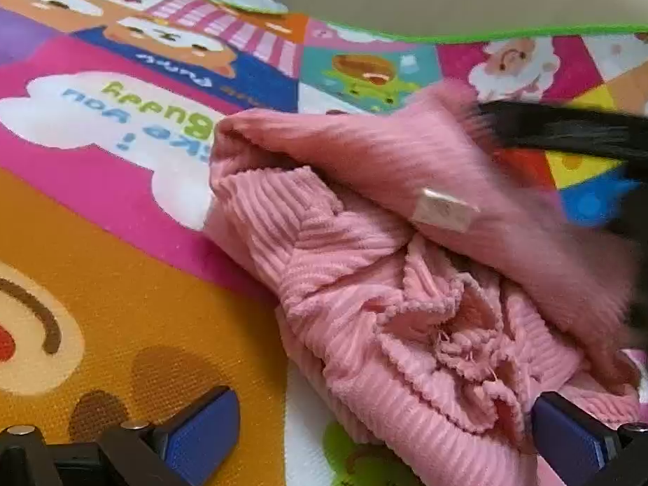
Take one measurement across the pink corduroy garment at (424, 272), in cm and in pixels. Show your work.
Real span ≈ 9.0 cm
Edge pixels: (313, 384), (512, 184)
Apparent span = √((512 - 313)² + (384 - 184)²) = 282 px
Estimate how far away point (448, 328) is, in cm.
15.1
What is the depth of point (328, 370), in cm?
14.0
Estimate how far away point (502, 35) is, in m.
0.609
